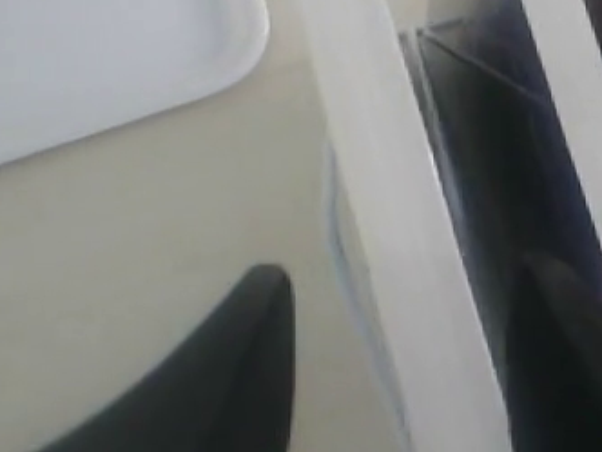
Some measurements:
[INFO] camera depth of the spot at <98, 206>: 399 mm
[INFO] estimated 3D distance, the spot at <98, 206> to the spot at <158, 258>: 36 mm
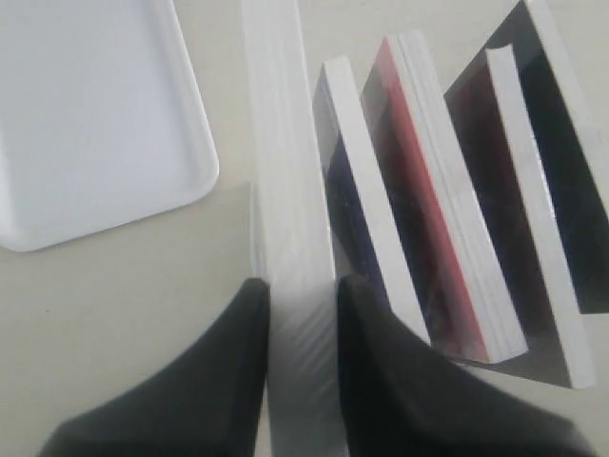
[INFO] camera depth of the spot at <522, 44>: 218 mm
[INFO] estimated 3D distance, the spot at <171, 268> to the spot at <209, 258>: 33 mm
